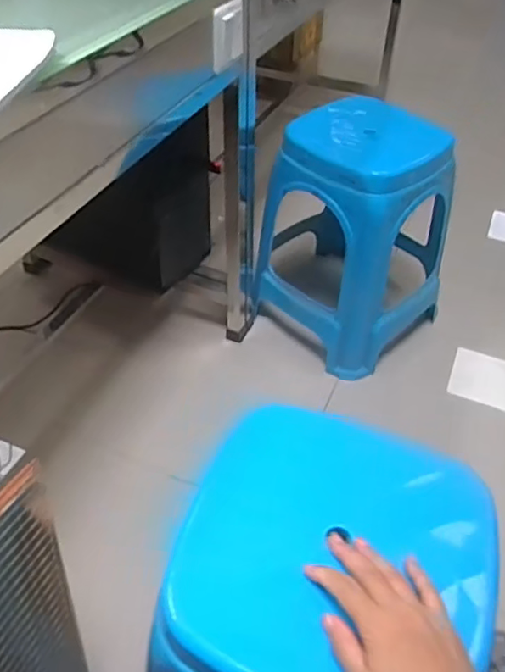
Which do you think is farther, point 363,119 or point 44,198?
point 363,119

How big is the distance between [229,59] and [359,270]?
1.474ft

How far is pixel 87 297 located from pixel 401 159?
2.258ft

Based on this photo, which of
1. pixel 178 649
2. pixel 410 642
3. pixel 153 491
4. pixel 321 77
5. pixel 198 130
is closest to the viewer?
pixel 410 642

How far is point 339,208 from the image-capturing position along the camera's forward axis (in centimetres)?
106.4

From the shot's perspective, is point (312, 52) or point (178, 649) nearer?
point (178, 649)

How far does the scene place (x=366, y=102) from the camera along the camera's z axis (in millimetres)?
1088

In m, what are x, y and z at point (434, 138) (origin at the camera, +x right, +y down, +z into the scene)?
(0.331, -0.361, 1.061)

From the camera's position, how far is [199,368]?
4.365ft

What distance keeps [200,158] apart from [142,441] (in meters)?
0.571

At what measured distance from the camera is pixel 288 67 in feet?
7.167

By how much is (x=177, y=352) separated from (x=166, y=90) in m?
0.705

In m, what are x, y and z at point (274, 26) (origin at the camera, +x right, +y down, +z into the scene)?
(0.039, -0.544, 1.016)

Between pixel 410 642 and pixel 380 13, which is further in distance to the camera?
pixel 380 13

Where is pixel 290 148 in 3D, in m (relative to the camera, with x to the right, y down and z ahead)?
(0.072, -0.356, 1.103)

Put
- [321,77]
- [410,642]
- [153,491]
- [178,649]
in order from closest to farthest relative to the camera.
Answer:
[410,642] < [178,649] < [153,491] < [321,77]

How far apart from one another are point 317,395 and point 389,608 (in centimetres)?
78.7

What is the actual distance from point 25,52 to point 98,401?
82.9cm

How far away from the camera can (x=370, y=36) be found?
1.967 metres

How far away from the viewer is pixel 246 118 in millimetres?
1015

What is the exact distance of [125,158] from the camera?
0.697 metres

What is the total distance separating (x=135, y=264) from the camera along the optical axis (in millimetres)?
1241

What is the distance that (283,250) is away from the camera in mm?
1588
